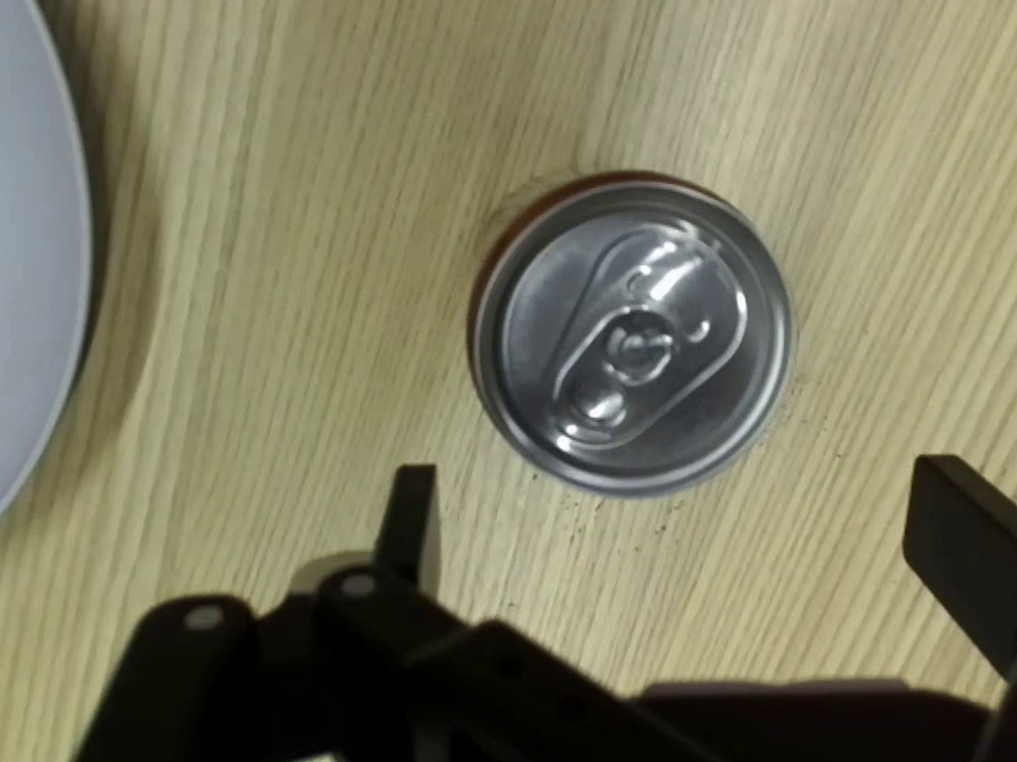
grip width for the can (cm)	5.5
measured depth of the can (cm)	14.5
